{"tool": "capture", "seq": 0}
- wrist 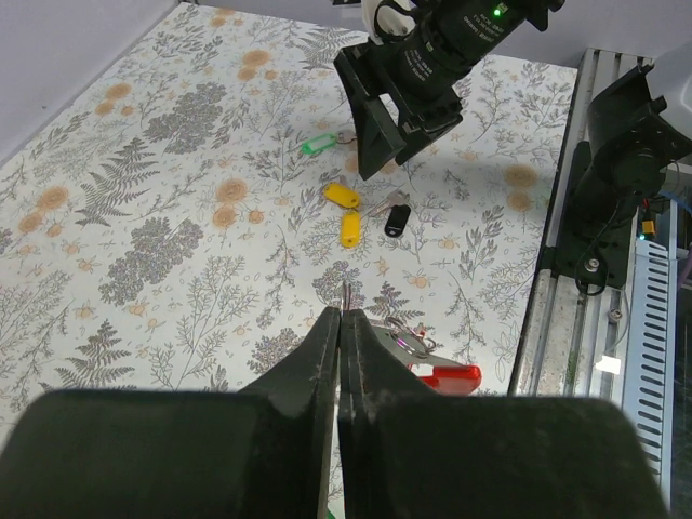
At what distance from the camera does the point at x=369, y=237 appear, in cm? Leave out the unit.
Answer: 47.7
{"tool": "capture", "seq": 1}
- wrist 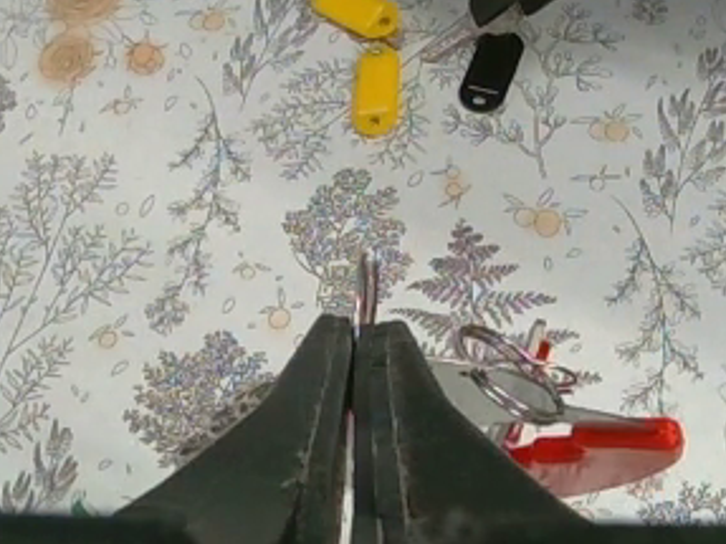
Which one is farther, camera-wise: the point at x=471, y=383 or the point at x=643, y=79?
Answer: point at x=643, y=79
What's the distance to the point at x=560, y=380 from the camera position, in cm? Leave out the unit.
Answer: 39.6
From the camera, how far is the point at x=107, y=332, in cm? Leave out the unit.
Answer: 41.5
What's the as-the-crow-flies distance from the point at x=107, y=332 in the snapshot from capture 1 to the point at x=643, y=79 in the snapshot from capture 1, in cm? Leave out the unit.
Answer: 26.8
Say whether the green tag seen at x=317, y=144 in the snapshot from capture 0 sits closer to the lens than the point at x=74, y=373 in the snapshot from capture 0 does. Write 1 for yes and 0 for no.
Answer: 0
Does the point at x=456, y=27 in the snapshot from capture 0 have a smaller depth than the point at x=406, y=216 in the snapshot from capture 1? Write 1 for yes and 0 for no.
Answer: 1
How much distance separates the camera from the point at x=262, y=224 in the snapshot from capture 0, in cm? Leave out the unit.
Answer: 49.6
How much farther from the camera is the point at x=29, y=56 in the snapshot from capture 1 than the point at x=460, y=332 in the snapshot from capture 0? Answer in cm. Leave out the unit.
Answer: 6.8
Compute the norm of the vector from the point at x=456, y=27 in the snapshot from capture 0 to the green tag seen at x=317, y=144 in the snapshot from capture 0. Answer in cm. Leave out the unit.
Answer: 28.2
